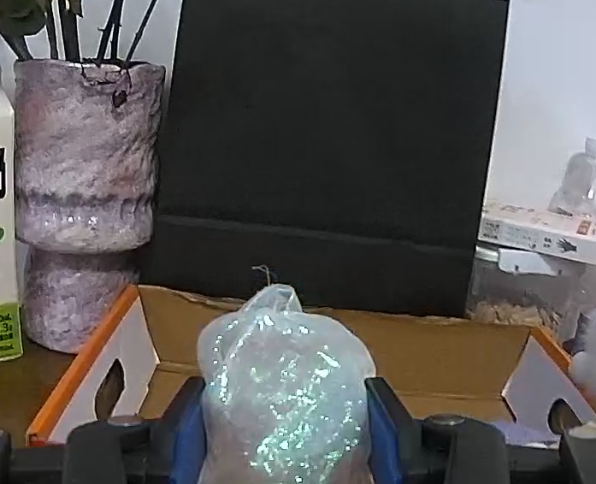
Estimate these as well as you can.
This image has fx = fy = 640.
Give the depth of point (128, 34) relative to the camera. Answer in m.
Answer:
0.556 m
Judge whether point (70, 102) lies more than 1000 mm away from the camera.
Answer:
No
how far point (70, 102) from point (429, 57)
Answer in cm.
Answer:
27.2 cm
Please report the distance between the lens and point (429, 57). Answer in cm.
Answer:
46.5 cm
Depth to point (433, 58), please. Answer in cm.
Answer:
46.5 cm
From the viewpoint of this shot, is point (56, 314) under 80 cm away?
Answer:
Yes
